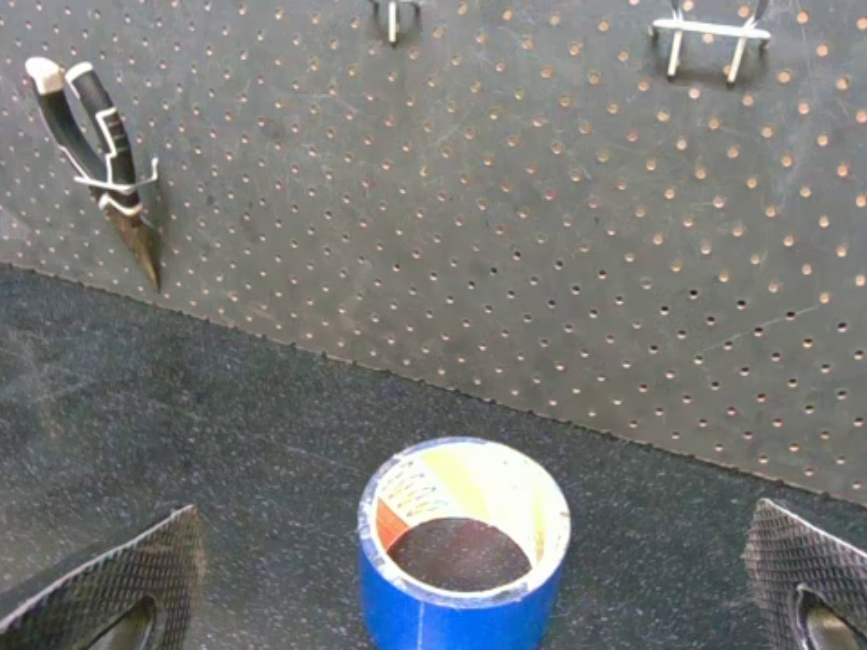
Along its own axes, the gripper should go toward the blue tape roll at (457, 540) by 1 centimeter left and 16 centimeters down.
The hand-frame displacement from the fingertips to the double hook at (710, 27) is 11 centimeters right, 7 centimeters up and 25 centimeters forward.
Ignoring sideways offset, the blue tape roll at (457, 540) is ahead of the fingertips along the approach axis by 14 centimeters.
